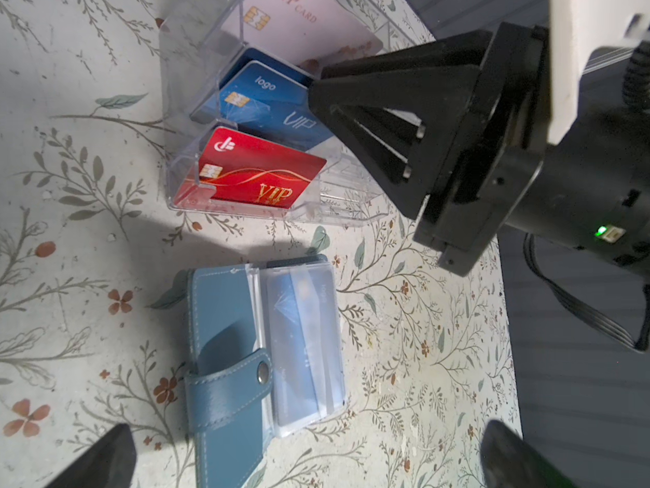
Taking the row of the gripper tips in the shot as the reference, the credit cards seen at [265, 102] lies above it.
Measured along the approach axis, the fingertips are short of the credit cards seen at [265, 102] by 0.138 meters.
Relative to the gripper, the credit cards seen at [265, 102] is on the left.
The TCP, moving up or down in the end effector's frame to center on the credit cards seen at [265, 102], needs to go 0.066 meters up.
